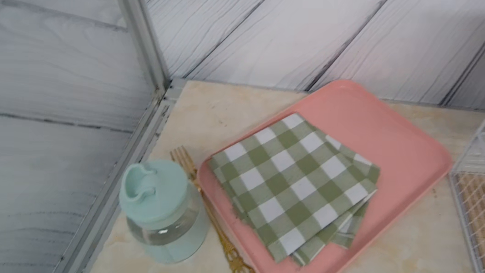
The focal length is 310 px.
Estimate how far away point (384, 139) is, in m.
0.455
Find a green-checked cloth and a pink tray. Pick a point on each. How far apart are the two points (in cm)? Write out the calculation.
Green-checked cloth: at (297, 182), depth ≈ 40.0 cm
Pink tray: at (343, 109), depth ≈ 49.4 cm
Offset across the image ≈ 12.5 cm
Depth offset = 49.4 − 40.0 = 9.4 cm
Straight-line distance = √(offset across the image² + depth offset²) = √(12.5² + 9.4²) = 15.6 cm
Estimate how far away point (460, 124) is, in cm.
47.1
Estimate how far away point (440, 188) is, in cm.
40.7
